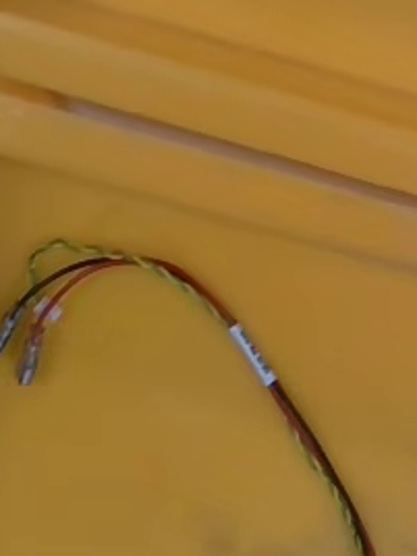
point (144, 13) range from camera: 248 mm
point (148, 507) distance from viewpoint: 299 mm
point (270, 438) depth: 287 mm
